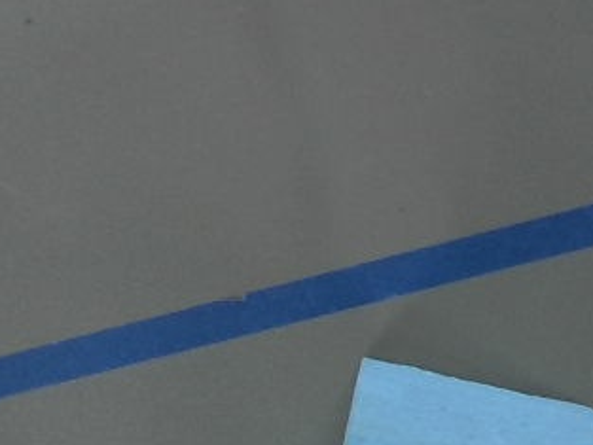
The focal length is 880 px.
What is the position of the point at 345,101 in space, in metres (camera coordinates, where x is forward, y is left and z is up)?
(0.210, -0.012, 0.029)

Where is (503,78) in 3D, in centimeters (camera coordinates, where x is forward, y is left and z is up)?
(20.5, -4.9, 3.4)

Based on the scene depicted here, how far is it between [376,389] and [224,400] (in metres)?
0.04

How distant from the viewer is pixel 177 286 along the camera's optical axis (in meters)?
0.22

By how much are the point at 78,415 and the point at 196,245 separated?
0.05 m

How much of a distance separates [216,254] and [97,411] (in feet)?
0.16

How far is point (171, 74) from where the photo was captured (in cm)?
21.4

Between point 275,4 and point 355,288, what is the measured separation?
0.233 ft

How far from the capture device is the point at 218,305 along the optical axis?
21.9 centimetres

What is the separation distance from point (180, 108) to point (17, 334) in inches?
2.69

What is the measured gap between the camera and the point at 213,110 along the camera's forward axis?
214 millimetres

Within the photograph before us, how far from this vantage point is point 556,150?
205mm

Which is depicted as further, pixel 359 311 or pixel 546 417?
pixel 359 311

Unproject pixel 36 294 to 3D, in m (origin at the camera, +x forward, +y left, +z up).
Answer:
(0.224, 0.063, -0.017)

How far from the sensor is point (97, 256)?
0.22 m

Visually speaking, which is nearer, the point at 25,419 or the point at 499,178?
the point at 499,178

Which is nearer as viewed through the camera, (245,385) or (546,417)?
(546,417)

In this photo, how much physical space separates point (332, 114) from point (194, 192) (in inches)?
1.51

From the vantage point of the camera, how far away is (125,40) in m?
0.21

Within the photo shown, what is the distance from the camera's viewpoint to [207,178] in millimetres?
216

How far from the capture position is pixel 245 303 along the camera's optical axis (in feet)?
0.71
